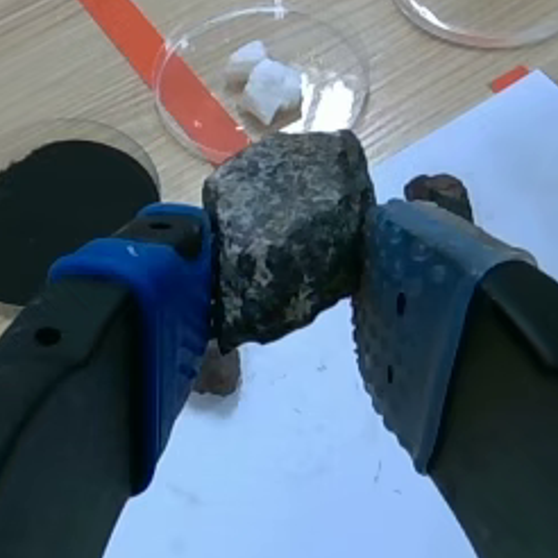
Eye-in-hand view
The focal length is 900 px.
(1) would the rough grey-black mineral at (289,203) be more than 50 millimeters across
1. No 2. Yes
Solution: 1.
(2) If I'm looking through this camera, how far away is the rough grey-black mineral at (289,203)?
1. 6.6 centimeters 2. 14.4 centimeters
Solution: 2.
